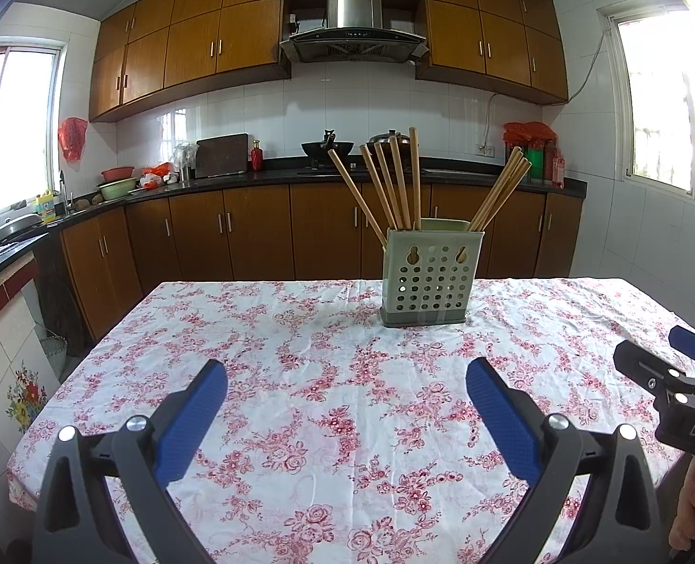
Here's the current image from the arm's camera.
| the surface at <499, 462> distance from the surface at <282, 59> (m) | 2.00 |
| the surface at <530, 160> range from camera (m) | 1.68 |
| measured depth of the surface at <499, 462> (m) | 0.20 |
